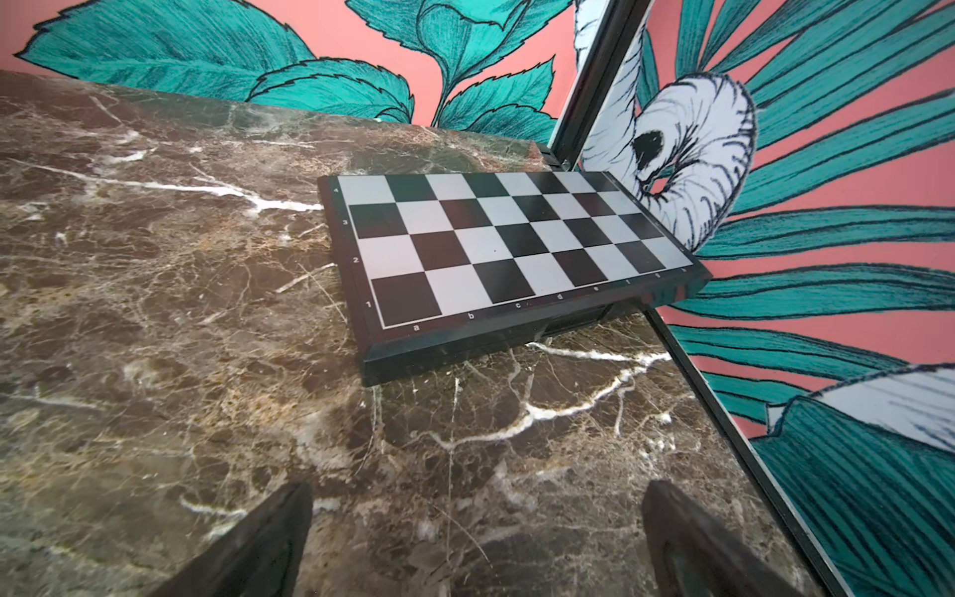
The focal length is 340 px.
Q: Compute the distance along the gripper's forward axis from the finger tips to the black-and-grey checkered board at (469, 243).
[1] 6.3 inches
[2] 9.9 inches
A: [1] 6.3 inches
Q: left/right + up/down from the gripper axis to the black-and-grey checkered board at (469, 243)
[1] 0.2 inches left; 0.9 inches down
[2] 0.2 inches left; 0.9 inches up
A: [2] 0.2 inches left; 0.9 inches up
